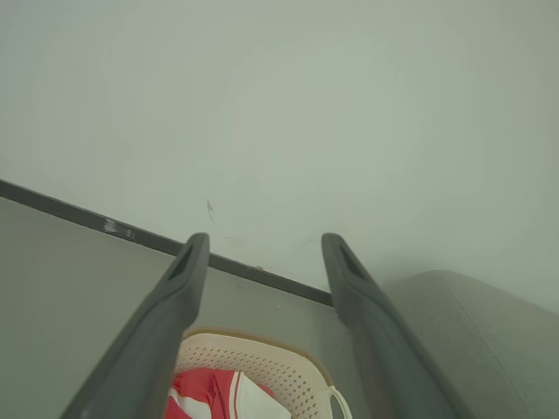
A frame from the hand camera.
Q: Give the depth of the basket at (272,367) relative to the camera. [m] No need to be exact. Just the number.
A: 0.50
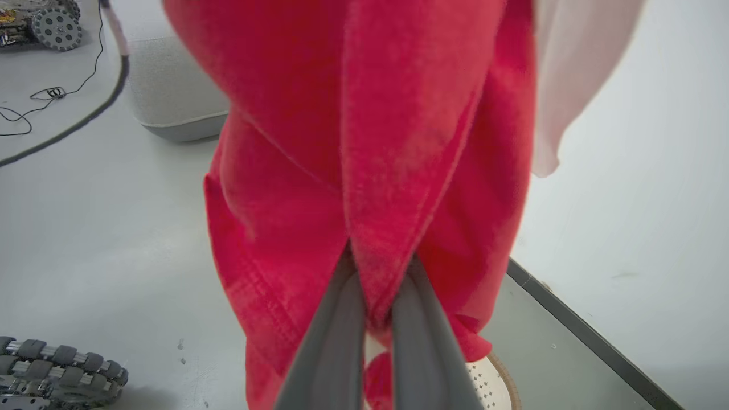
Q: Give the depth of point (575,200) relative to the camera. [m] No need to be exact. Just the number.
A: 0.48
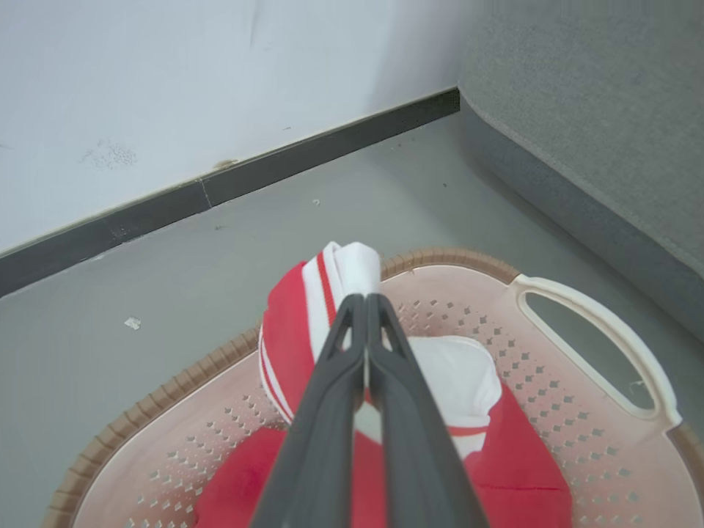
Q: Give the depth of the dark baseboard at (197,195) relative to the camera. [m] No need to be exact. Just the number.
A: 0.43
